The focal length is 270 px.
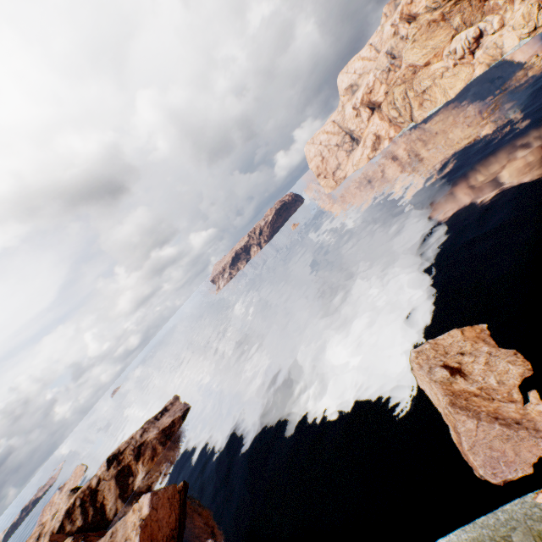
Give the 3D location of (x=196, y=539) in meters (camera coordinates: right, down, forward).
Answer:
(-10.47, 37.98, 38.28)

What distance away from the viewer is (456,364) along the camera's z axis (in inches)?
1040

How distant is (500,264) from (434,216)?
21232mm

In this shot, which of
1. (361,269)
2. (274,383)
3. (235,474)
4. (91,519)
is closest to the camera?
(235,474)

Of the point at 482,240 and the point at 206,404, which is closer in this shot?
the point at 482,240

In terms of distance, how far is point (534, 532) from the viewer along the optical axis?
1611 cm

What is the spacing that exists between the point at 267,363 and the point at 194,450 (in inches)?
928

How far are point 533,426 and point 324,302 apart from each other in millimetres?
41131

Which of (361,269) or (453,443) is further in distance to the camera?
(361,269)

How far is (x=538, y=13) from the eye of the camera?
243ft

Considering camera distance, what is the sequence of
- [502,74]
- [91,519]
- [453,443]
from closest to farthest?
[453,443]
[91,519]
[502,74]

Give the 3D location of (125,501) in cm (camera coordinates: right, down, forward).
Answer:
(-3517, 5588, 6562)

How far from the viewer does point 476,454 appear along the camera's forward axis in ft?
67.3

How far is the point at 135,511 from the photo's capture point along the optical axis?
1666 inches

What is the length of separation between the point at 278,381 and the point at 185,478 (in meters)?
26.4

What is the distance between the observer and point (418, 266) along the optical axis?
43.6 m

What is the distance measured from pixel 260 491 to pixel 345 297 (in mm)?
34452

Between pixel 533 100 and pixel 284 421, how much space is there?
75619 mm

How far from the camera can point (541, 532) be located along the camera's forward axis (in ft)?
52.2

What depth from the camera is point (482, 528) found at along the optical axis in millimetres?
18172

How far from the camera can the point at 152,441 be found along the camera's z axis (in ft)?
233

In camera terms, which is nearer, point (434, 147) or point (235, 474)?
point (235, 474)

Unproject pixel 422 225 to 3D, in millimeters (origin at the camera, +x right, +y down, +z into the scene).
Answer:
(28797, -8631, 51625)
